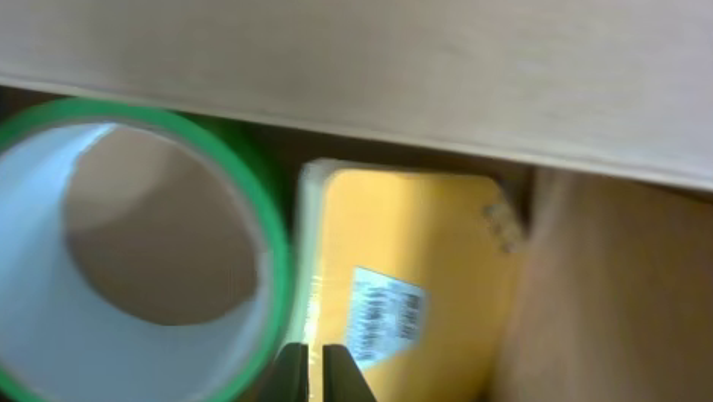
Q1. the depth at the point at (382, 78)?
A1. That's 6.5 centimetres.

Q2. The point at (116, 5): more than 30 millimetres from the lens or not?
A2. yes

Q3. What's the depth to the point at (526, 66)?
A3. Its depth is about 6.6 centimetres.

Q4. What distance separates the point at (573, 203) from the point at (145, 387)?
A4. About 13.5 centimetres.

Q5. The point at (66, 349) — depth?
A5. Approximately 14.8 centimetres.

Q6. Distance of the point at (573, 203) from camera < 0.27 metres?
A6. yes

